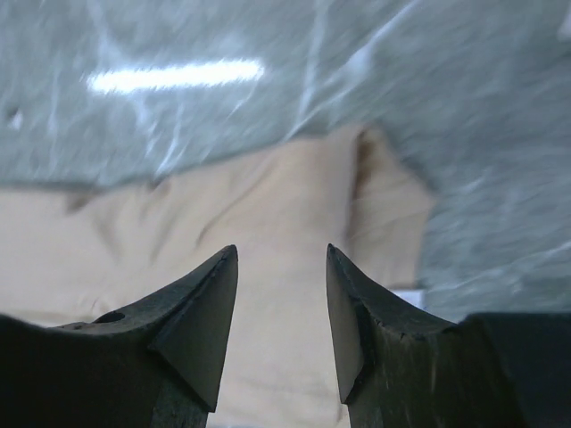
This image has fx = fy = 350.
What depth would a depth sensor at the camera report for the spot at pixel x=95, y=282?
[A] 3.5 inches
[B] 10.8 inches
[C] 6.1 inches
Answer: B
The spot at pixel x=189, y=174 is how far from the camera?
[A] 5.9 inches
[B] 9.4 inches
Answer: B
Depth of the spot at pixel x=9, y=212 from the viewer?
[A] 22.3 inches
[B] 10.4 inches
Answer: B
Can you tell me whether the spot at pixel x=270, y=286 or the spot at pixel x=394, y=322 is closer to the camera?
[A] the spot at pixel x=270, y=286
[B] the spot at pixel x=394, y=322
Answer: B
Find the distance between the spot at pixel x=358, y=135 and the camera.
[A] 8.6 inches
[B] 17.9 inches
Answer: A
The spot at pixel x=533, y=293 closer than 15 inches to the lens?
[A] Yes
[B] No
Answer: A
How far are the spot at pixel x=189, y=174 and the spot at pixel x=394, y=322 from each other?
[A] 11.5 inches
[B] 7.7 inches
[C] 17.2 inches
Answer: B
